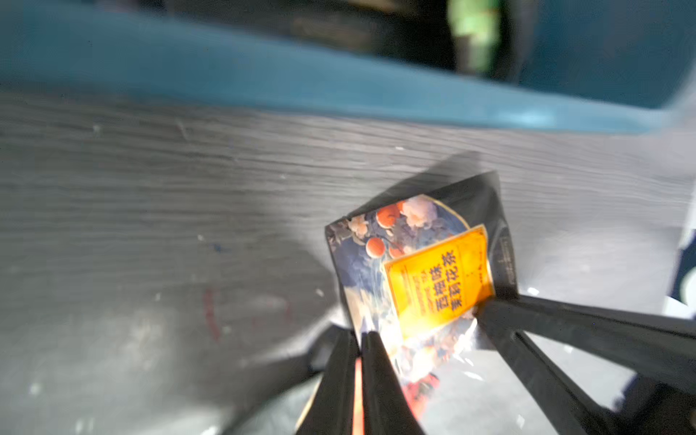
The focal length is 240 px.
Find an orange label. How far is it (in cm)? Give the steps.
Pixel: (438, 280)
Opposite edges: (429, 246), (458, 317)
Span in pixels = √((458 - 429)² + (317 - 246)²) = 77 px
Actual span ≈ 3.3 cm
Distance from the camera = focal length × actual span / span in pixels = 240 × 3.3 / 77 = 10.3 cm
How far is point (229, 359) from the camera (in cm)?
9.0
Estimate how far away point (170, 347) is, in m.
0.08
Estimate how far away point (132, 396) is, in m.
0.08
